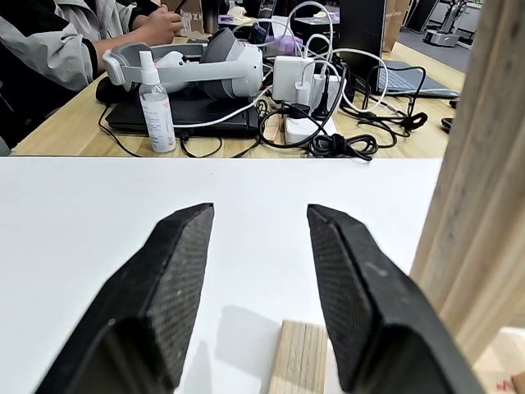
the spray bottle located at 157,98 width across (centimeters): 3.9
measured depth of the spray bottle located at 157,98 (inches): 13.9
